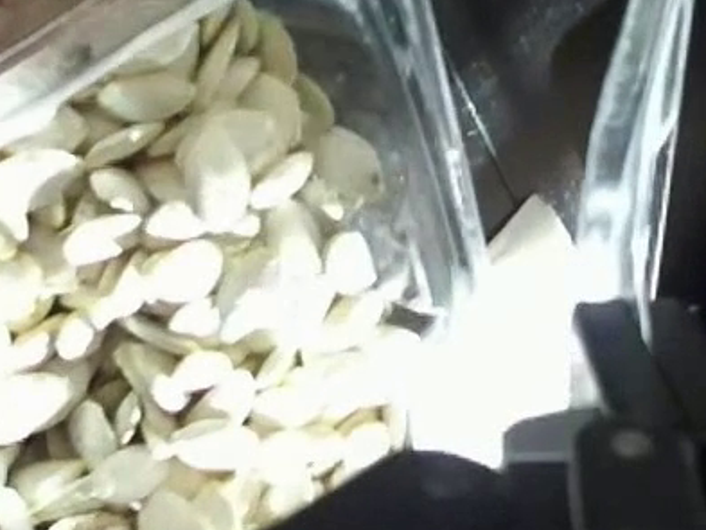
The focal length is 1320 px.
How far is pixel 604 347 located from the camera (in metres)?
0.151

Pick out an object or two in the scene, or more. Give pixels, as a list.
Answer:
- transparent bowl (370, 31)
- transparent lid (640, 117)

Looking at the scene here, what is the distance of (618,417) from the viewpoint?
13.2 cm

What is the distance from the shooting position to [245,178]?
0.814ft

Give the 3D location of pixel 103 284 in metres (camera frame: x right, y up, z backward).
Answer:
(-0.047, -0.004, -0.252)

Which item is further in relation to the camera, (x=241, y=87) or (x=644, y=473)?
(x=241, y=87)

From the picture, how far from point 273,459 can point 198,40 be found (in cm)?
10.0

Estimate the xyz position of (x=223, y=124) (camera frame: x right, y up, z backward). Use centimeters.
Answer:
(-2.4, 2.6, -24.6)

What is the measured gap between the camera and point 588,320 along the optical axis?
15.9 cm

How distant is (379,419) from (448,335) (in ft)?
0.096

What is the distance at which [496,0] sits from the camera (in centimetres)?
36.2

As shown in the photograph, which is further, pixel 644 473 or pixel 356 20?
pixel 356 20

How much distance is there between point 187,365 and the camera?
0.879 ft

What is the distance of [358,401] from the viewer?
11.96 inches

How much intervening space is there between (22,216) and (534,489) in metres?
0.137

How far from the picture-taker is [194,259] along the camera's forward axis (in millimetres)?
253

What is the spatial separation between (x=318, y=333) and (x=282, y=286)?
2.3cm
